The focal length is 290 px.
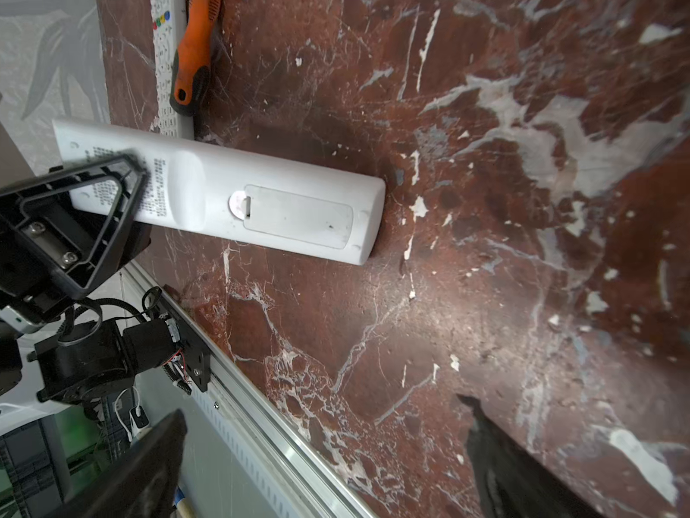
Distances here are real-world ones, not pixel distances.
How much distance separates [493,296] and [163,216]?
0.594ft

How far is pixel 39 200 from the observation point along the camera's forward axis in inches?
5.78

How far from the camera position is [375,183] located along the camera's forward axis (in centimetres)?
15.8

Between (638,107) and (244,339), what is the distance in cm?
32.0

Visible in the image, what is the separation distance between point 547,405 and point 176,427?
6.10 inches

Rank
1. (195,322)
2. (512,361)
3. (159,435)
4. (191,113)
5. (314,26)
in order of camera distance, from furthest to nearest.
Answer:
(195,322) > (191,113) > (314,26) > (512,361) > (159,435)

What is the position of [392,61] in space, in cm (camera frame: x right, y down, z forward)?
(2.4, -9.8, 15.8)

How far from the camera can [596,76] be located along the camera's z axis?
0.11 metres

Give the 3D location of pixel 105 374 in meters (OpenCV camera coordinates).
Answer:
(-0.285, 0.128, 0.321)

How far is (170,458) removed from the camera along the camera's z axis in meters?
0.08

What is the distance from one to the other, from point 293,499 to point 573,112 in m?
0.36

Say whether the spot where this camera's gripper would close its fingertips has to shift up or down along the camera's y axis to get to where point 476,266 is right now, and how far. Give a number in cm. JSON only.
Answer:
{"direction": "up", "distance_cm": 4.7}

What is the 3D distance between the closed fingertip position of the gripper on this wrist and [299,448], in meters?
0.22

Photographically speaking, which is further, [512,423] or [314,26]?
[314,26]

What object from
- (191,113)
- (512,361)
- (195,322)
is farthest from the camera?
(195,322)

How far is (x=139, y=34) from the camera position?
1.142 ft

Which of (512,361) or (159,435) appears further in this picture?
(512,361)

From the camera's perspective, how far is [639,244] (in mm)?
114

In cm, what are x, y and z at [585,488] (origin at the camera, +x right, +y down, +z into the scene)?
(10.6, 9.5, 13.8)

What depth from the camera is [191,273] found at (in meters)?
0.37

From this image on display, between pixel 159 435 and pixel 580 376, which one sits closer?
pixel 159 435

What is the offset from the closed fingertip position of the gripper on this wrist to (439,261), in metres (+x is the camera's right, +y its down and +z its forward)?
(0.059, -0.050, 0.067)

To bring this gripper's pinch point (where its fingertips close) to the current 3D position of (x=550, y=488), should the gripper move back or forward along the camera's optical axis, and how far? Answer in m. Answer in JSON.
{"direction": "back", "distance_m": 0.027}

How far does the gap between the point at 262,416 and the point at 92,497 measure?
0.923ft

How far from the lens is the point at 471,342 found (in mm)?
158

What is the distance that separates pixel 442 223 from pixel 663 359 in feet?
0.30

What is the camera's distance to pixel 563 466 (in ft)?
0.46
